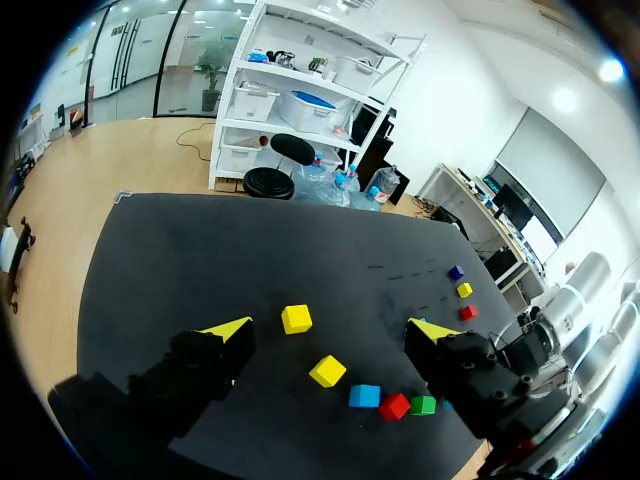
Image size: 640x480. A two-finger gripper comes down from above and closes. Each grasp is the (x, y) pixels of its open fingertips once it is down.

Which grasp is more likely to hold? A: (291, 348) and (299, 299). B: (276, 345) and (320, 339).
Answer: A

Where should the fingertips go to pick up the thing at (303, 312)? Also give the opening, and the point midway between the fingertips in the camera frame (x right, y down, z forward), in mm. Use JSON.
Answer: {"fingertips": [[272, 324], [314, 320]], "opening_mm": 62, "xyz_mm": [-48, 106, 272]}

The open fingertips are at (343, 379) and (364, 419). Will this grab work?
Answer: Yes

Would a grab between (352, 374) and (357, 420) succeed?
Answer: Yes

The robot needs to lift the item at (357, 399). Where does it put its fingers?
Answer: [[361, 422], [364, 372]]

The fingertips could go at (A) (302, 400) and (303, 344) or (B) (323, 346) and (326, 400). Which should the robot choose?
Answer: B

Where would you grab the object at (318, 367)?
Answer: [[309, 359], [338, 384]]

